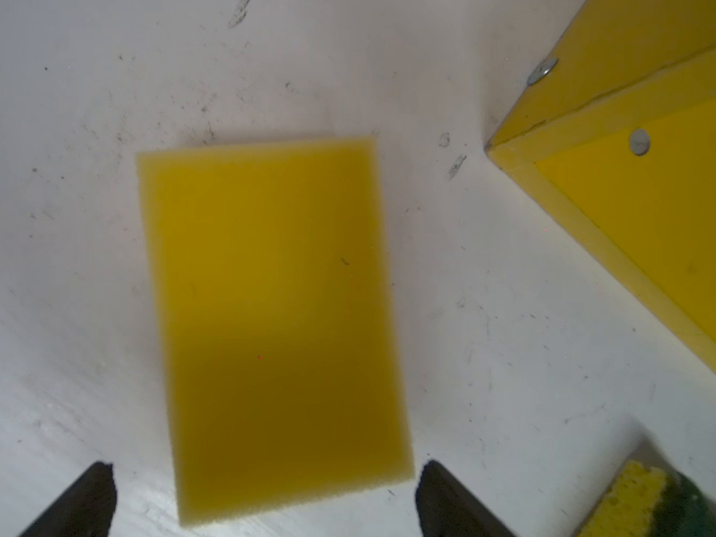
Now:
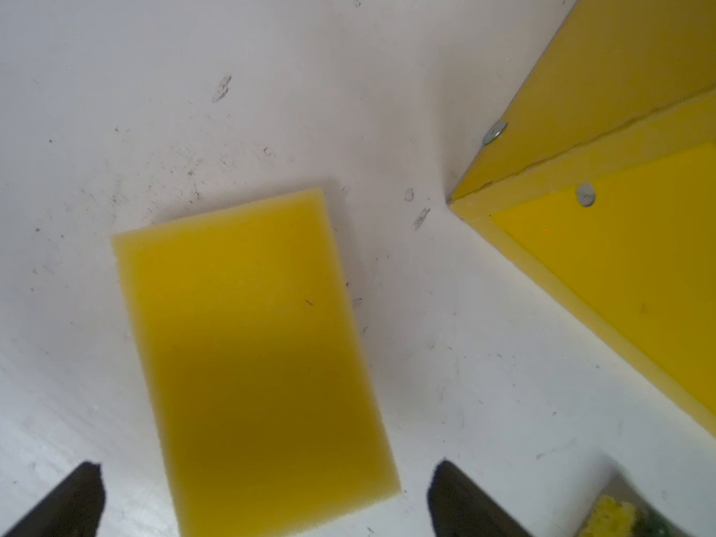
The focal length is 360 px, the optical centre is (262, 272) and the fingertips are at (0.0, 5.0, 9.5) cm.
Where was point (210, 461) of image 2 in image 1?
[221, 427]
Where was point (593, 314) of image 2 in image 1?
[636, 273]
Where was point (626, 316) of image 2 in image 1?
[671, 277]
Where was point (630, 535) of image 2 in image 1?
[660, 500]
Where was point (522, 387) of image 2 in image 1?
[553, 350]
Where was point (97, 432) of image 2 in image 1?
[106, 390]
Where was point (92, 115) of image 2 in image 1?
[93, 39]
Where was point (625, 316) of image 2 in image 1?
[669, 276]
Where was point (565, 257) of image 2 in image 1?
[612, 210]
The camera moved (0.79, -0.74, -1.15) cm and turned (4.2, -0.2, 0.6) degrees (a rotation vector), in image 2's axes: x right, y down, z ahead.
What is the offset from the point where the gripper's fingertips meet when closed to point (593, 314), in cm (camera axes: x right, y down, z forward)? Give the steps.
In image 1: (636, 273)
Lens distortion: small
Corrected for the turn = (636, 273) rotated by (-4.2, 0.2, -0.6) degrees = (640, 296)
Disparity in x = 640 - 593 = 47 px
Pixels from centre = 640 - 262 = 378 px
Depth = (focal length * move right - pixels from centre * move ahead) / disparity = (360 * 0.79 - 378 * (-1.15)) / 47 = (284.4 - (-434.7)) / 47 = 719.1 / 47 = 15.3 cm
Right of the camera: about 14.1 cm
Down from the camera: about 1.6 cm
From the fingertips = (right, down, depth) - fingertips = (14.1, 1.6, 15.3) - (0.0, 5.0, 9.5) = (14.1, -3.4, 5.8) cm
Would closing now pinch that exact spot? no
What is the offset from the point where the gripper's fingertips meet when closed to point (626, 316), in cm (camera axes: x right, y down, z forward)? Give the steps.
In image 1: (671, 277)
Lens distortion: small
Corrected for the turn = (671, 277) rotated by (-4.2, 0.2, -0.6) degrees = (675, 299)
Disparity in x = 675 - 626 = 49 px
Pixels from centre = 675 - 262 = 413 px
Depth = (focal length * move right - pixels from centre * move ahead) / disparity = (360 * 0.79 - 413 * (-1.15)) / 49 = (284.4 - (-474.95)) / 49 = 759.35 / 49 = 15.5 cm
Right of the camera = (x - centre x) * depth / focal length = (626 - 262) * 15.5 / 360 = 15.7 cm
Down from the camera = (y - centre y) * depth / focal length = (316 - 272) * 15.5 / 360 = 1.9 cm
From the fingertips = (right, down, depth) - fingertips = (15.7, 1.9, 15.5) - (0.0, 5.0, 9.5) = (15.7, -3.1, 6.0) cm
Would closing now pinch that exact spot? no
